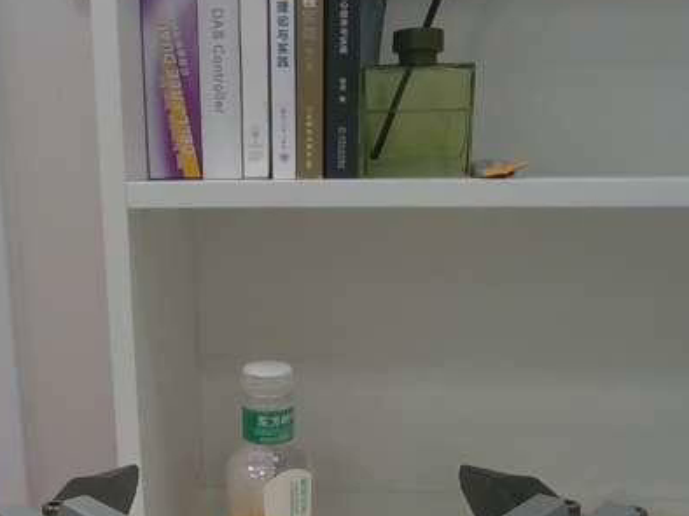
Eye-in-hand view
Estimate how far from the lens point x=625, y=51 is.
69.9 centimeters

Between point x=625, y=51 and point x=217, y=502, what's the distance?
60.6 centimeters

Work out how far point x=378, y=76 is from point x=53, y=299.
42.4 centimeters

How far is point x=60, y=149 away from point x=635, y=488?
71.2 centimeters

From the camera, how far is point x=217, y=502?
71.5 centimeters

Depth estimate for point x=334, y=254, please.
71.8 centimeters

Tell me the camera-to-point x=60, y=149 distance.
70.4 centimeters

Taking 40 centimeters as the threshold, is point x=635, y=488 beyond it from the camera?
yes

